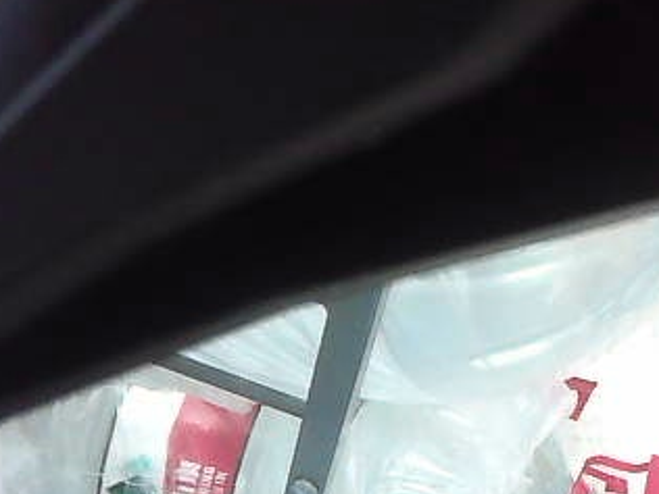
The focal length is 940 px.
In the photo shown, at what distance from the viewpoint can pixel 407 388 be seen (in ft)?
1.43

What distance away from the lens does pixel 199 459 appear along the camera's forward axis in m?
0.60

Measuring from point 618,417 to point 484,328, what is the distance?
420 mm

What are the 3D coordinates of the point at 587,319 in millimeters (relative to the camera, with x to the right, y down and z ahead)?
(115, 33, 414)

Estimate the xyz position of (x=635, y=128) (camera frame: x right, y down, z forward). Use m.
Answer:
(0.027, -0.011, 0.081)

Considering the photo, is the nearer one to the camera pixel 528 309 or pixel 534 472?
pixel 528 309

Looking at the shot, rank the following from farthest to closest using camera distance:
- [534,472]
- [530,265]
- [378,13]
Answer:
[534,472], [530,265], [378,13]

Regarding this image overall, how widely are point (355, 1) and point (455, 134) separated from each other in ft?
0.10

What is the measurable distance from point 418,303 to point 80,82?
340 mm

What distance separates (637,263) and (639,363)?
0.39 metres

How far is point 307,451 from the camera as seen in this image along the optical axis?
42.2cm

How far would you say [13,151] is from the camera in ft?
0.21

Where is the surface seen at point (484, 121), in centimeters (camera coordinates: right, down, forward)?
(1.4, -1.1, 8.3)

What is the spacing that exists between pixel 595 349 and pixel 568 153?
1.212 ft

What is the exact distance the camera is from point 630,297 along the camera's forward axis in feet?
1.37

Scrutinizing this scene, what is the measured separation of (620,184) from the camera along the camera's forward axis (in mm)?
84

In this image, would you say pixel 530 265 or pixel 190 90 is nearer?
pixel 190 90

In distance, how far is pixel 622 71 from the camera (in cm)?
8.0

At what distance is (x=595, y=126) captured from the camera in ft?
0.27

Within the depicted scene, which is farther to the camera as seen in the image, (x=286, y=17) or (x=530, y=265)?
(x=530, y=265)

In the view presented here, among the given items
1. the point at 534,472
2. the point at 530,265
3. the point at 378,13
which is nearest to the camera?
the point at 378,13

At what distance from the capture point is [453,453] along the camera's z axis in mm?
580

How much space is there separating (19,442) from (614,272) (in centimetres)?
40.5
